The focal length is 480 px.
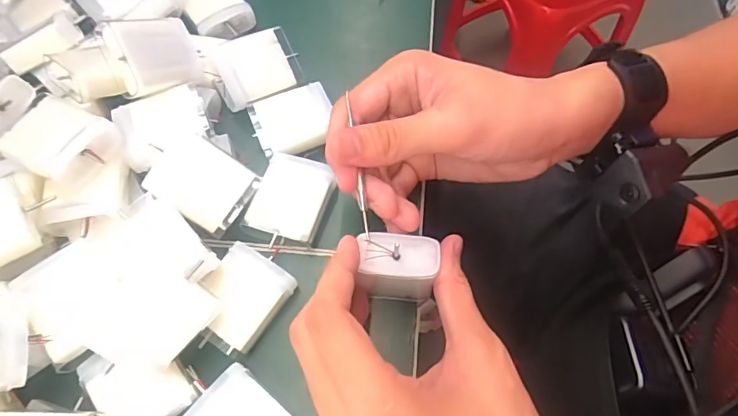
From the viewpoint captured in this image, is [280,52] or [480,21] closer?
[280,52]

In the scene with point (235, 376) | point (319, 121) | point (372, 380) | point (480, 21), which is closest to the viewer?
point (372, 380)

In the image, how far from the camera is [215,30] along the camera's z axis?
343 mm

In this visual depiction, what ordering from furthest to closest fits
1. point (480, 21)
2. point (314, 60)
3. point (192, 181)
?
point (480, 21), point (314, 60), point (192, 181)

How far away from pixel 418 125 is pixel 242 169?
0.106m

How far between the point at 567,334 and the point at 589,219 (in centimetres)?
10.4

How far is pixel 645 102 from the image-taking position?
274 millimetres

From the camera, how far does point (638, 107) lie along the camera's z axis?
0.275 m

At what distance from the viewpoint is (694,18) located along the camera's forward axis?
61.32 inches

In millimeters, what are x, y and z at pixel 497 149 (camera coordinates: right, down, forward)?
(63, -29, 237)

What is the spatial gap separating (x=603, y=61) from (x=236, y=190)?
0.223 metres

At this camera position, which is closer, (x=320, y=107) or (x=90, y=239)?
(x=90, y=239)

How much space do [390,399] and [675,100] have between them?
0.874 ft

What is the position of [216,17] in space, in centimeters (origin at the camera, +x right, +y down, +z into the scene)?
(-10.8, -13.5, 34.1)

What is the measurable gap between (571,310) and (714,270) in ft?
0.365

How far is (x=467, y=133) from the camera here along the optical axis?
0.228m

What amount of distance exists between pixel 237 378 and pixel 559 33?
86.0 cm

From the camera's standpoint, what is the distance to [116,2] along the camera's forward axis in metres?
0.345

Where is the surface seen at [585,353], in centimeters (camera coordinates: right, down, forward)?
(18.2, 12.2, 40.4)

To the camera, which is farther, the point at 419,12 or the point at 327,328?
the point at 419,12

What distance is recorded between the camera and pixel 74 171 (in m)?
0.254

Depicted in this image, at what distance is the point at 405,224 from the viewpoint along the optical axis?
9.29 inches

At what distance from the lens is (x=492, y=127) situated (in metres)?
0.231
